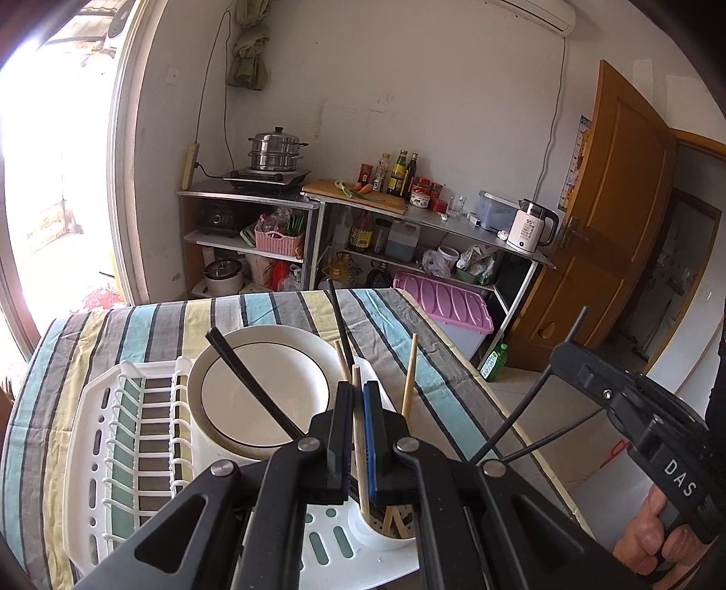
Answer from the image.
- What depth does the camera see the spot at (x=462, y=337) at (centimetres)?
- about 129 cm
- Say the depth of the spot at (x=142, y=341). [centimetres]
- about 32 cm
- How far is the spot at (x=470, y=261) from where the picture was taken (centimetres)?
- about 143 cm
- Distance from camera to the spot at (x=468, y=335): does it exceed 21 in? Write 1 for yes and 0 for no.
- 1
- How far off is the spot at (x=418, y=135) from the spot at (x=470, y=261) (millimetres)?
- about 752 mm
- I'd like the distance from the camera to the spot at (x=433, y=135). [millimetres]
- about 1221 mm
